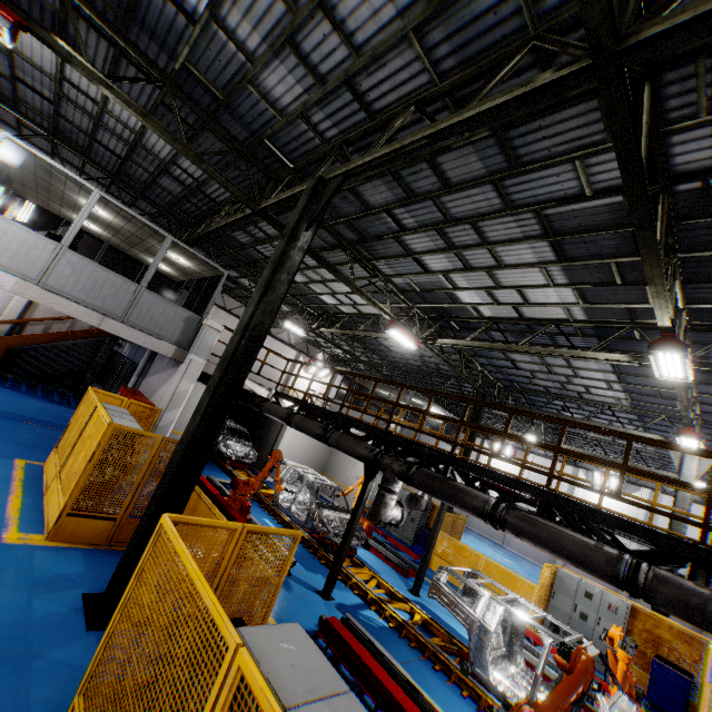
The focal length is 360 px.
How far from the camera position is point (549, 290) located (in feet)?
31.0

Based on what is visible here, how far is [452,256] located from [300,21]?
6.01m

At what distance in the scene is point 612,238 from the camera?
699 cm

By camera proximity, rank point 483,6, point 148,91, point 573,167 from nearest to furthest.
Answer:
point 483,6, point 573,167, point 148,91

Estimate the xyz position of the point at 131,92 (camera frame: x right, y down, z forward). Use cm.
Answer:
(-536, -629, 851)

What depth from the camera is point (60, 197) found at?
37.3ft

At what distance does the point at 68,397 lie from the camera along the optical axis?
1811cm

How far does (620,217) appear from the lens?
6.47 m

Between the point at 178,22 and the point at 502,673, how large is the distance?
13.9m

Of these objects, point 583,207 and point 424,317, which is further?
point 424,317

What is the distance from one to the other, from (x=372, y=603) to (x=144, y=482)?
6263 mm

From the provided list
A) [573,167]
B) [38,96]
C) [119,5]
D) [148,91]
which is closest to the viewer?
[573,167]

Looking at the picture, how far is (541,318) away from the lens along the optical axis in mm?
10938

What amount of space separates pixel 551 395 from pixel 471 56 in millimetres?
15636

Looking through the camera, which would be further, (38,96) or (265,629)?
(38,96)

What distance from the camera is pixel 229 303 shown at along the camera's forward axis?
24.2 meters

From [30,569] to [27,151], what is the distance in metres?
9.60

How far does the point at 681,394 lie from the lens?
9.43 metres

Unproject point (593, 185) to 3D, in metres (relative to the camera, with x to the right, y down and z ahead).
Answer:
(4.06, -2.92, 6.08)

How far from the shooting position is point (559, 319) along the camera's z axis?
34.6ft

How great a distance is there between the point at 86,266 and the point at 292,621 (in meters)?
10.1

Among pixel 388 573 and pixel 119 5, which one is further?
pixel 388 573

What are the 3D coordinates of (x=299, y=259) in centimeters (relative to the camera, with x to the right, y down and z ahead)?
(-104, -179, 662)
